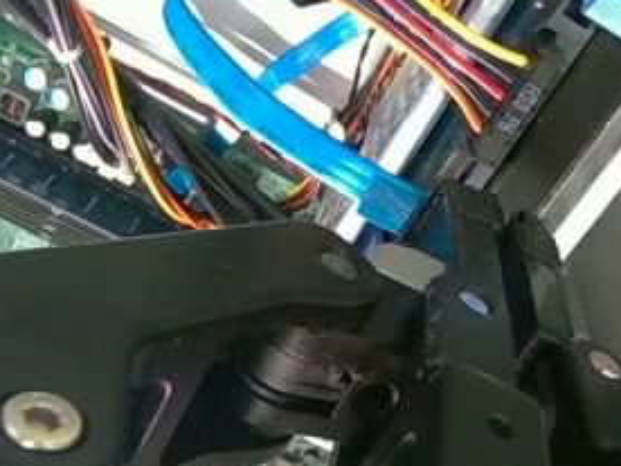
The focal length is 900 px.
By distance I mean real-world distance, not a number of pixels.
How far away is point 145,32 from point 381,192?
7.66 inches

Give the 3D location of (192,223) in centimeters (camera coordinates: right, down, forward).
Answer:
(-3.9, -0.3, 31.4)

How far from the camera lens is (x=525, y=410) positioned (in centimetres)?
9.6

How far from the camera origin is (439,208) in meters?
0.15

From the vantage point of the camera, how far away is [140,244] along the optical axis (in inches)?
4.08

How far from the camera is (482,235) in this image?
5.77 inches

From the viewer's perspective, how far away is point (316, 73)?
1.098 feet

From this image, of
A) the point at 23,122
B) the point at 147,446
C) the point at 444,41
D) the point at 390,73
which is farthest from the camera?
the point at 23,122

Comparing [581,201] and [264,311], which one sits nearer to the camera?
[264,311]

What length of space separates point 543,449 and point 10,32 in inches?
11.26

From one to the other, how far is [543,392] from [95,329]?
6.7cm

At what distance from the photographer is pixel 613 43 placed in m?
0.17

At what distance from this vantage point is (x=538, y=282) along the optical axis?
14.5 centimetres

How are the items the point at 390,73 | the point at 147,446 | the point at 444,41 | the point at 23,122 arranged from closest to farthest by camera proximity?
1. the point at 147,446
2. the point at 444,41
3. the point at 390,73
4. the point at 23,122

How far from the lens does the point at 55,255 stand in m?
0.10

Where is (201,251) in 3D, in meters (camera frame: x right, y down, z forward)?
(-0.012, 0.002, 0.107)

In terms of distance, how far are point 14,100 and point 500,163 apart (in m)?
0.21

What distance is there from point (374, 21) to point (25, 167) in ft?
0.63

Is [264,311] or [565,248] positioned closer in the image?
[264,311]

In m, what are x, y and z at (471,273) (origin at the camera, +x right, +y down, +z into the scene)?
(0.024, 0.006, 0.133)

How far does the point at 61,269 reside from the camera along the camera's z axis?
0.309 ft

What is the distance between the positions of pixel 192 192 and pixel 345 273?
191 millimetres

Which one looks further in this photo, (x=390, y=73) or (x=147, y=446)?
(x=390, y=73)
